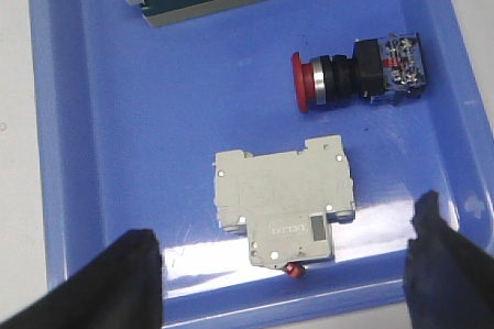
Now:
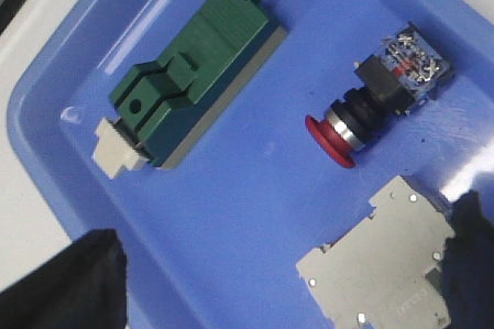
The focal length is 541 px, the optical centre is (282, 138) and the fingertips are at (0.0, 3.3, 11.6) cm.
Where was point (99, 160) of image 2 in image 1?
out of view
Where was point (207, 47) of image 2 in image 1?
out of view
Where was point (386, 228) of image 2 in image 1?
[305, 167]
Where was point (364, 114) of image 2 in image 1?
[341, 78]
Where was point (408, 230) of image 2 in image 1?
[320, 178]
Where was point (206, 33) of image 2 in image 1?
out of view
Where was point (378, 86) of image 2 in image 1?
[365, 65]
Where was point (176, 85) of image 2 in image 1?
out of view
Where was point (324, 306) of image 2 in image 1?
[218, 195]
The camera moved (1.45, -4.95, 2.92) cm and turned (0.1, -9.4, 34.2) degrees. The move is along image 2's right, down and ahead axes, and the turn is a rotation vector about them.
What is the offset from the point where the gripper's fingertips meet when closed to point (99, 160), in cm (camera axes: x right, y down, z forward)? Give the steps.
In image 1: out of view, so can't triangulate
Depth ≈ 32.4 cm
Right of the camera = (x - centre x) · depth / focal length = (99 - 282) · 32.4 / 541 = -11.0 cm
Down from the camera = (y - centre y) · depth / focal length = (160 - 138) · 32.4 / 541 = 1.3 cm
Offset = (right, down, depth) - fingertips = (-11.0, 1.3, 32.4) - (0.0, 3.3, 11.6) = (-11.0, -2.0, 20.8) cm
Would the fingertips close on that exact spot? no
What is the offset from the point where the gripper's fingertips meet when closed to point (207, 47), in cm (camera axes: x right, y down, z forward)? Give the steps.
In image 1: out of view, so can't triangulate
Depth ≈ 30.9 cm
Right of the camera = (x - centre x) · depth / focal length = (207 - 282) · 30.9 / 541 = -4.3 cm
Down from the camera = (y - centre y) · depth / focal length = (47 - 138) · 30.9 / 541 = -5.2 cm
Offset = (right, down, depth) - fingertips = (-4.3, -5.2, 30.9) - (0.0, 3.3, 11.6) = (-4.3, -8.5, 19.3) cm
Would the fingertips close on that exact spot? no
